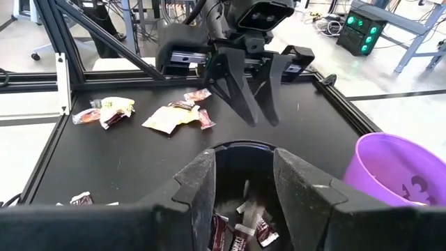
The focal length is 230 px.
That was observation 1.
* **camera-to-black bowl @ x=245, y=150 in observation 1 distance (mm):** 348
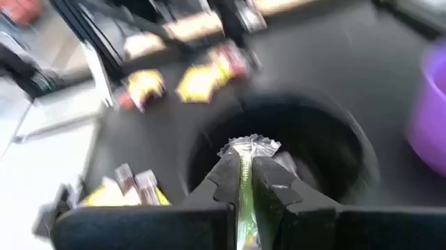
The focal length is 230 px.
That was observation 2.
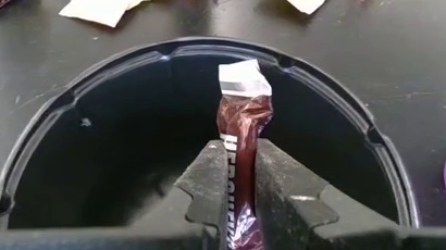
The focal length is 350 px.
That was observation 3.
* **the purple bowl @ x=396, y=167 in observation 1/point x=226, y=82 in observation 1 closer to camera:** point x=226, y=82 in observation 1
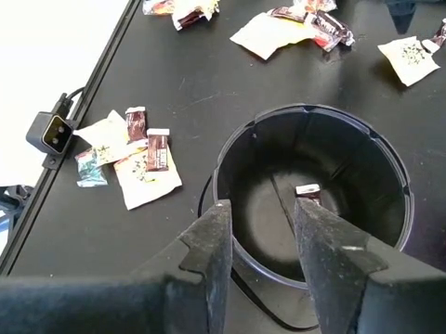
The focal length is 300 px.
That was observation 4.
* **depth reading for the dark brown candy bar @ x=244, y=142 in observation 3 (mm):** 103
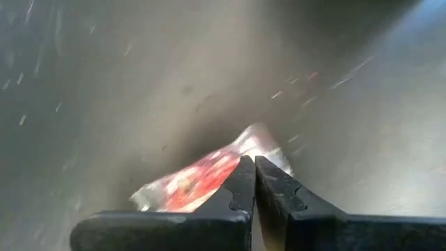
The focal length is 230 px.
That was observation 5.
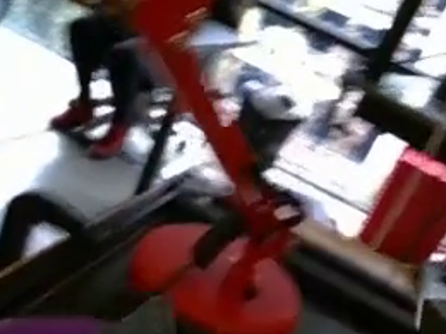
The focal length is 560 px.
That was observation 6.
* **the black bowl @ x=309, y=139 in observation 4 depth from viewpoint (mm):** 355
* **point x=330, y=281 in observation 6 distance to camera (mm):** 544
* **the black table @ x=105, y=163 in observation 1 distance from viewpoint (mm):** 441
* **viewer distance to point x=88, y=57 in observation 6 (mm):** 2508
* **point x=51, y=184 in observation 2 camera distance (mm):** 451
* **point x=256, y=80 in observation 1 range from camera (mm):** 272
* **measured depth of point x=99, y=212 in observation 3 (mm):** 239
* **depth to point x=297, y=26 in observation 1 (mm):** 3954
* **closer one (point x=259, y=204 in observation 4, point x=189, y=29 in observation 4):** point x=259, y=204 in observation 4
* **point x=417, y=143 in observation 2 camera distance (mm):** 302
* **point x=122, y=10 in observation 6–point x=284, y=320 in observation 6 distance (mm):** 269
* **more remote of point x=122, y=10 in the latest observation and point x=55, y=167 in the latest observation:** point x=55, y=167 in the latest observation
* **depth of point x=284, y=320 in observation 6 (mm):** 431
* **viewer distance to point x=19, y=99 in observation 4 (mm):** 495
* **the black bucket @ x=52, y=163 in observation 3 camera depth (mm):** 178
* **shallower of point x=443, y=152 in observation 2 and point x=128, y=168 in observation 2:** point x=443, y=152 in observation 2
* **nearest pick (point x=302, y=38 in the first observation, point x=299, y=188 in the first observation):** point x=299, y=188 in the first observation
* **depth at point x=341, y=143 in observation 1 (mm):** 546
